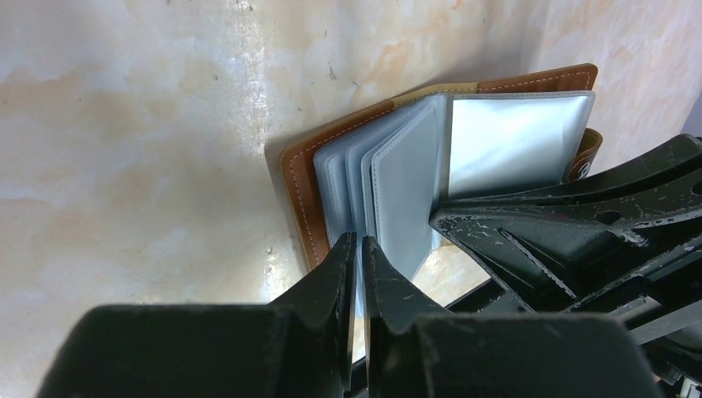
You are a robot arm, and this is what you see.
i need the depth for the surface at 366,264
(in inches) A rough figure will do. Approx. 4 in
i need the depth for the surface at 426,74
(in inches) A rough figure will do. Approx. 6 in
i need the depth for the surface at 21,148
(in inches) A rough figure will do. Approx. 3 in
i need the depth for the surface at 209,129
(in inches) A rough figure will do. Approx. 5 in
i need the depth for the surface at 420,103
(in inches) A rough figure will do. Approx. 6 in
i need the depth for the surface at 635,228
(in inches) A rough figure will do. Approx. 6 in
